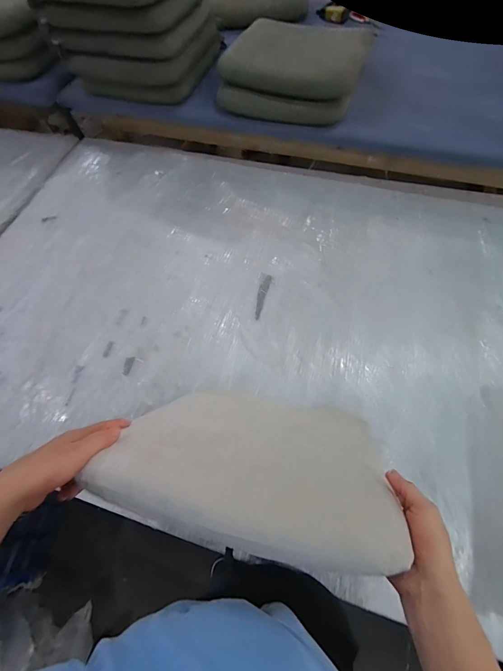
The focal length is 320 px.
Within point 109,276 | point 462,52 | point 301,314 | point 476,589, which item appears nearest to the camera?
point 476,589

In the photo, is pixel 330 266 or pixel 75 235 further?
pixel 75 235

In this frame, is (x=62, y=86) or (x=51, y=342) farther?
(x=62, y=86)

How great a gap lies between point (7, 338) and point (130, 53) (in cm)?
103.5

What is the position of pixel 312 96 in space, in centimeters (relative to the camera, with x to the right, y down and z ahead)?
(19.1, -74.7, 100.2)

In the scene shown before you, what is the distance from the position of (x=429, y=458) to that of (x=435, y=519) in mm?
375

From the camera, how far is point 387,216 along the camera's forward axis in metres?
1.015

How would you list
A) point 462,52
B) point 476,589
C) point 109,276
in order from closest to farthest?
1. point 476,589
2. point 109,276
3. point 462,52

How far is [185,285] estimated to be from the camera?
970mm

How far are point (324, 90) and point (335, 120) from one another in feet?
0.295

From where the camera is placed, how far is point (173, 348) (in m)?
0.876

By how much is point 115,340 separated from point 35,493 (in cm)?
57.5

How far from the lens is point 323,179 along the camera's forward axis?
43.76 inches

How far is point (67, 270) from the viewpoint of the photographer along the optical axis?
3.297 feet

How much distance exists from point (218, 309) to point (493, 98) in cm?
114.3

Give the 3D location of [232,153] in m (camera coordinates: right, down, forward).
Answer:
(-0.128, -1.219, 2.144)

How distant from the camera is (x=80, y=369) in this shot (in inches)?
33.90

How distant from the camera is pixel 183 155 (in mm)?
1240

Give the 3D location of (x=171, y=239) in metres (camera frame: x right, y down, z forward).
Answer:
(-0.259, -0.314, 1.043)

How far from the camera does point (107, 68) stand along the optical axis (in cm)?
114.7

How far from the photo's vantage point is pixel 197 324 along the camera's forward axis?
902mm

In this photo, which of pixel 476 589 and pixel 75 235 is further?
pixel 75 235

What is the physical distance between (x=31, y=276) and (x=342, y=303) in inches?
37.56
